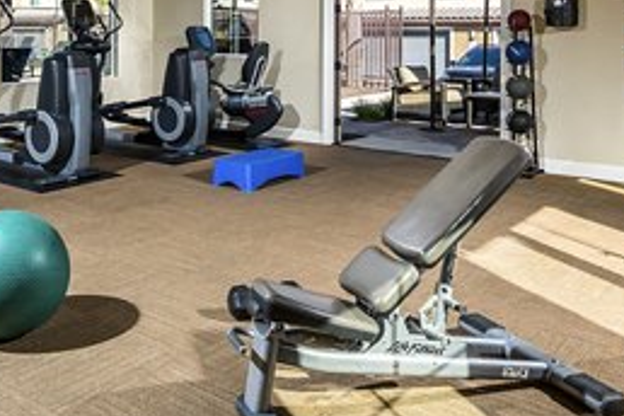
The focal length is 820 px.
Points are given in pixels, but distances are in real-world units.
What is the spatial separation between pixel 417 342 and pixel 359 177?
4029 millimetres

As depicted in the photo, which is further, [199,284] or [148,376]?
[199,284]

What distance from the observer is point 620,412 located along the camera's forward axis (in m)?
2.63

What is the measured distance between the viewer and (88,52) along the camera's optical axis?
6599 millimetres

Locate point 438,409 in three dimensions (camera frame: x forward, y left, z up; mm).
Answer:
(2659, -376, -616)

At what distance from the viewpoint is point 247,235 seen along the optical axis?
4.67 meters

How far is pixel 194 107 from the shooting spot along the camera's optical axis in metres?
7.27

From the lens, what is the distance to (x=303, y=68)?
8.50 metres

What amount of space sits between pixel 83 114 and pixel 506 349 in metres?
3.93

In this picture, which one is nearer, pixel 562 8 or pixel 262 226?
pixel 262 226

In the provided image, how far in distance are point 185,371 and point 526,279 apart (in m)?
1.89

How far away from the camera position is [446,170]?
9.10 feet

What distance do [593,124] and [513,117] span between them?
2.19 ft

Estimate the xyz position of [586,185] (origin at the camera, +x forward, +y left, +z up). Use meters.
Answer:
(6.64, -2.05, 0.19)

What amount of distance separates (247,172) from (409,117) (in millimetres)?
5621

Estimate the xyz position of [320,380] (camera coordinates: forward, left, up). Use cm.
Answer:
(279, -2, -57)

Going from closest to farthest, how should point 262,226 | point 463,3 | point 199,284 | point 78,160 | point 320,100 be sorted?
point 199,284, point 262,226, point 78,160, point 320,100, point 463,3

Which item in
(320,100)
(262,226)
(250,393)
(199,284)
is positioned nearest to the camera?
(250,393)

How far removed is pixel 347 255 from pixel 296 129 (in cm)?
441

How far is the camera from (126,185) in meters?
5.99

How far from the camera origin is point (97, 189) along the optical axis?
5.78 meters

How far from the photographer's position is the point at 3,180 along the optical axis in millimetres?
5942

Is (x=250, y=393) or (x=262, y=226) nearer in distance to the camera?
(x=250, y=393)
